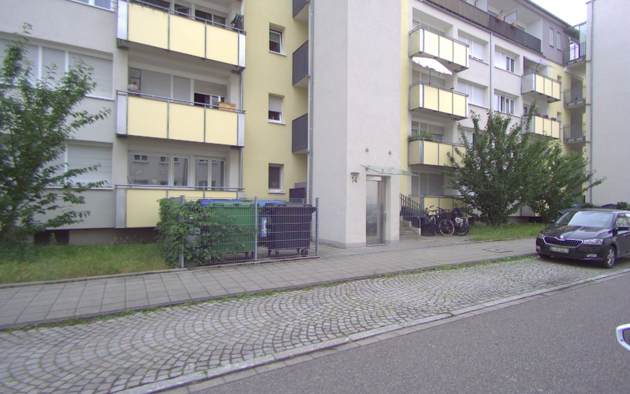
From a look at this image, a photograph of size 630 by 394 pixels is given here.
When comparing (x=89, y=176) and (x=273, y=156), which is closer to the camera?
(x=89, y=176)

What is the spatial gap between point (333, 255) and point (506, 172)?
13.2 m

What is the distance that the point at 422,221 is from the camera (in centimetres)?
1365

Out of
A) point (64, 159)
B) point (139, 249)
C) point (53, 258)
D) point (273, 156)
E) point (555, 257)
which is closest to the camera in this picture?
point (53, 258)

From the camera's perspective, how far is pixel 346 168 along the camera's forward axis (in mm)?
10199

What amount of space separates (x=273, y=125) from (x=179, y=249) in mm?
7755

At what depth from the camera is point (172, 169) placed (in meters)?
12.1

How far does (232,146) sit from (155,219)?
367 cm

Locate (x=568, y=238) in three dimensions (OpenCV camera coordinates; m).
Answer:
(6.77, 1.05, 8.59)

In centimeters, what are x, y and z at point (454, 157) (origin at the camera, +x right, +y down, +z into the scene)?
(772, -210, 1799)

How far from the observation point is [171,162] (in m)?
12.2

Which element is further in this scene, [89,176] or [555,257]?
[89,176]

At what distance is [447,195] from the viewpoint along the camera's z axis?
1691 centimetres

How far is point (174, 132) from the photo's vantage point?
1074cm

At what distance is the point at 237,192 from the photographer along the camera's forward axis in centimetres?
1176

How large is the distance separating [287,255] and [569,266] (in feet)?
23.3

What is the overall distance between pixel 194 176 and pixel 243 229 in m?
6.03

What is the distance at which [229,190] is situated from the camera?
40.5ft

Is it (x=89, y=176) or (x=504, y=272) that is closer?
(x=504, y=272)

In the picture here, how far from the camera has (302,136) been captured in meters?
12.7

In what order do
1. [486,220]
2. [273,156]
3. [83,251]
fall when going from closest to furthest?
[83,251]
[273,156]
[486,220]

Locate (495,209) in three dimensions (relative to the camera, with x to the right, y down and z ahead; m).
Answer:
(8.78, 0.60, 15.74)

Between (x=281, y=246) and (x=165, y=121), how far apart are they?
19.5ft
